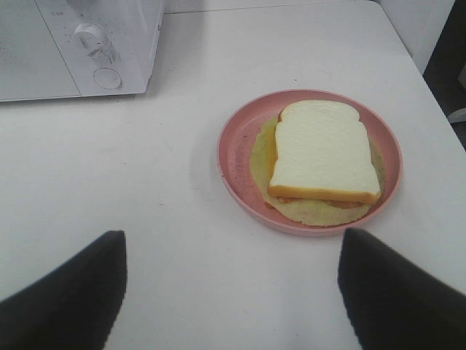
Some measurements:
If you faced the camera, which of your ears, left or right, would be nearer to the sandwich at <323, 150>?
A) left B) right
A
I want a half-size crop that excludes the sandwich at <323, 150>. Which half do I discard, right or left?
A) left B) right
B
